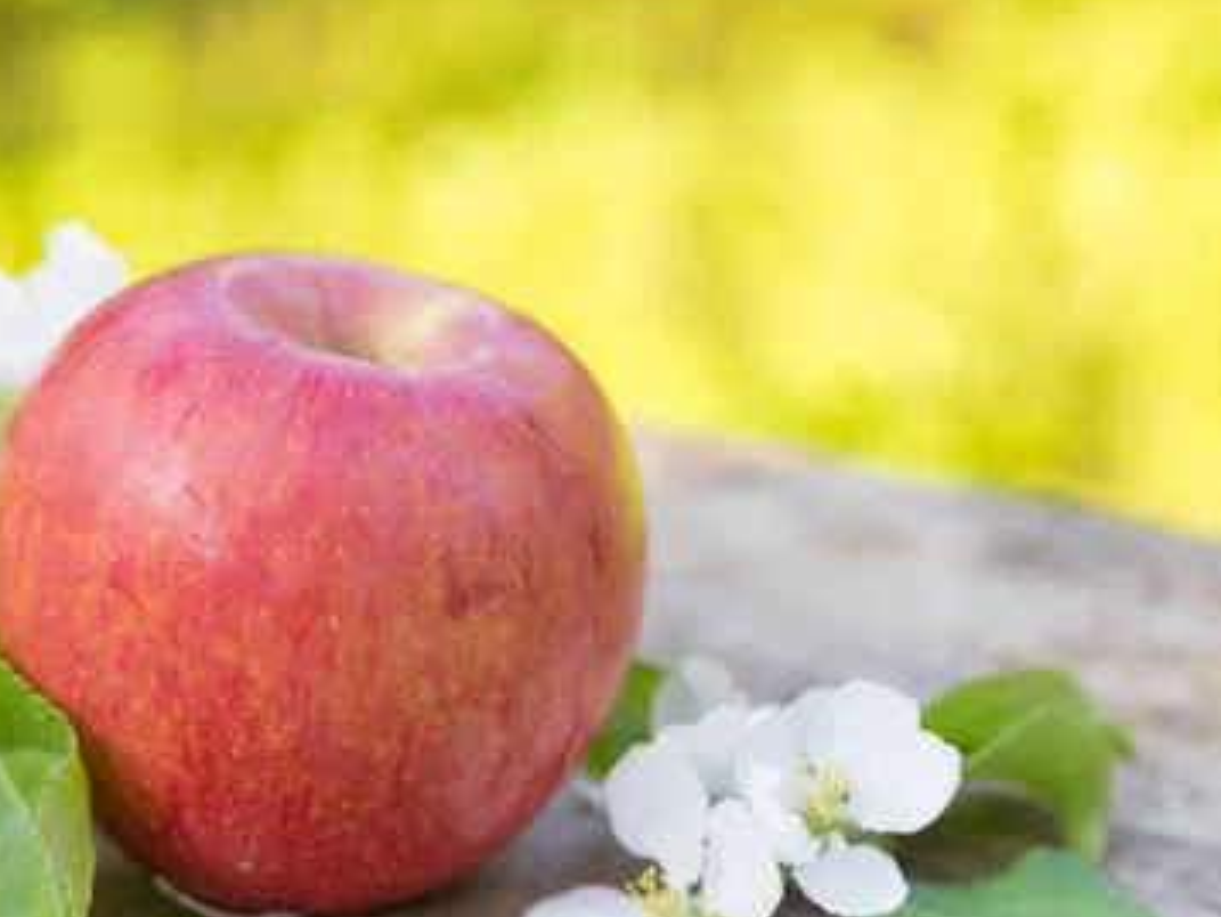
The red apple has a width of 7.5 cm.
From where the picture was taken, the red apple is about 45.4 cm away.
